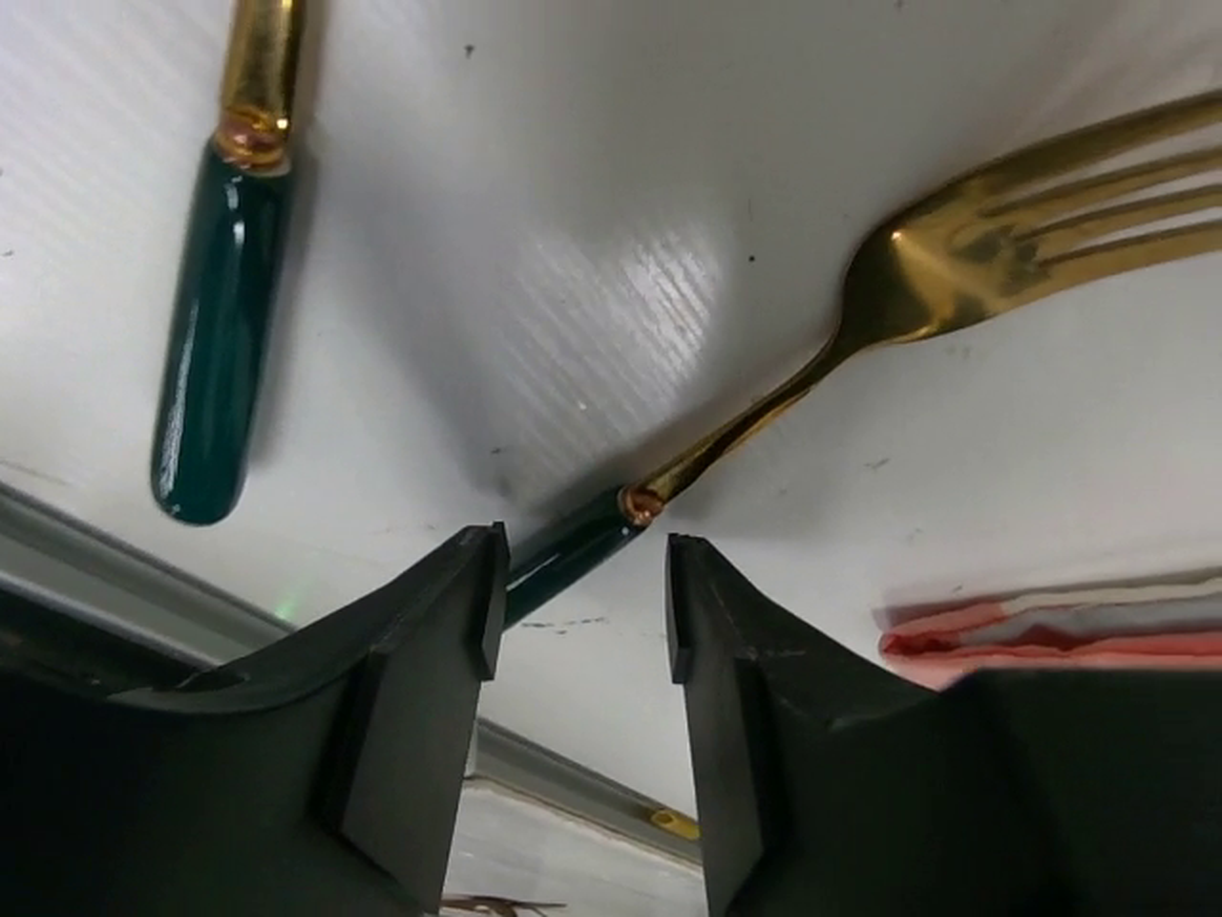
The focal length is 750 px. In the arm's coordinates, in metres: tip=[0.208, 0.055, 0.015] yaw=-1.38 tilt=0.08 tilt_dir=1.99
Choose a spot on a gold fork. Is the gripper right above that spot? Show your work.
Gold fork: at (999, 239)
Where the gripper would land: (581, 544)
Error right in the image: about 0.054 m
Error up in the image: about 0.073 m
Image right, in the arm's axes = (cos(yaw), sin(yaw)) = (cos(-1.38), sin(-1.38)) = (0.190, -0.982)
Image up, in the arm's axes = (-sin(yaw), cos(yaw)) = (0.982, 0.190)
Move = error right * image right + error up * image up = 0.054 * (0.190, -0.982) + 0.073 * (0.982, 0.190) = (0.082, -0.039) m
Target = tip + move = (0.208, 0.055) + (0.082, -0.039) = (0.290, 0.016) m
Distance to move = sqrt(0.082^2 + (-0.039)^2) = 0.091 m
Lined up (within 0.02 m)? 0.091 >= 0.02, so no
